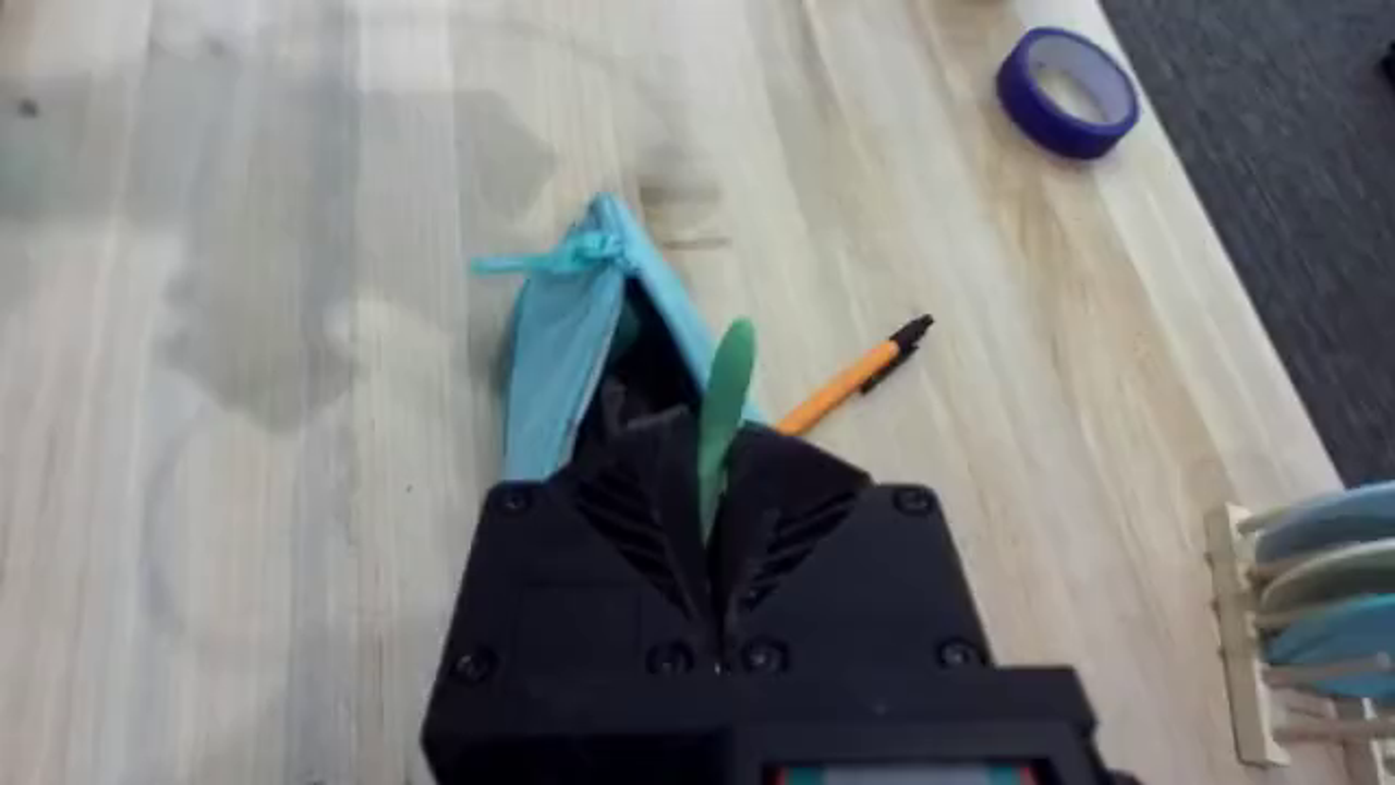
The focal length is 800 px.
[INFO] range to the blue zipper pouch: 10.6 inches
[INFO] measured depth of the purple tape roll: 20.5 inches
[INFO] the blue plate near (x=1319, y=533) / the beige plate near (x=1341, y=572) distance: 0.9 inches
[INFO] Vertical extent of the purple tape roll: 1.0 inches
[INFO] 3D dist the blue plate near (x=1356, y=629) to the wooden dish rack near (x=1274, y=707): 2.4 inches
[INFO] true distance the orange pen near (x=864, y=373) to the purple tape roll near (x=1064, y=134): 9.9 inches
